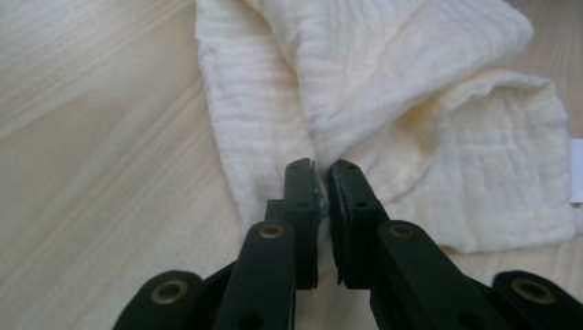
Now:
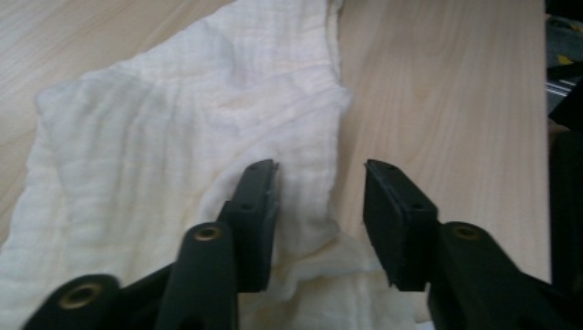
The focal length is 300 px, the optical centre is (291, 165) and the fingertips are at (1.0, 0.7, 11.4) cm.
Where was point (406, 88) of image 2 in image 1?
[574, 50]
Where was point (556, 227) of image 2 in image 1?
out of view
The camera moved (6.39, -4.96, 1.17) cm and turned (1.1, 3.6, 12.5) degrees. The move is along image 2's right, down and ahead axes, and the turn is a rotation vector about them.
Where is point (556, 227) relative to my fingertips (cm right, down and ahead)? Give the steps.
In image 1: out of view, so can't triangulate
Depth ≈ 19.7 cm
Right of the camera ≈ 17.6 cm
Down from the camera ≈ 4.1 cm
Offset = (right, down, depth) - fingertips = (17.6, 4.1, 19.7) - (1.0, 0.7, 11.4) = (16.6, 3.4, 8.3) cm
Between the fingers? no
